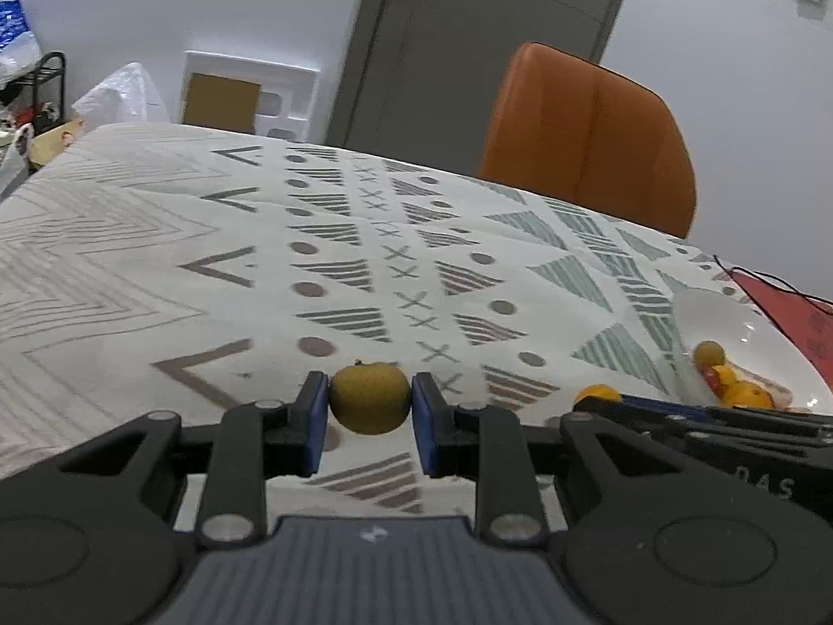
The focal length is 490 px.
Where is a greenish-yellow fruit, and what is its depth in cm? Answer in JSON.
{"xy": [368, 394], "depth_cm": 13.3}
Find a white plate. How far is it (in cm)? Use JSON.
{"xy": [753, 344], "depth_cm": 32.8}
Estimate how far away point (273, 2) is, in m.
1.39
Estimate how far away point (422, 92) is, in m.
1.60
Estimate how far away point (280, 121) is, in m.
1.59
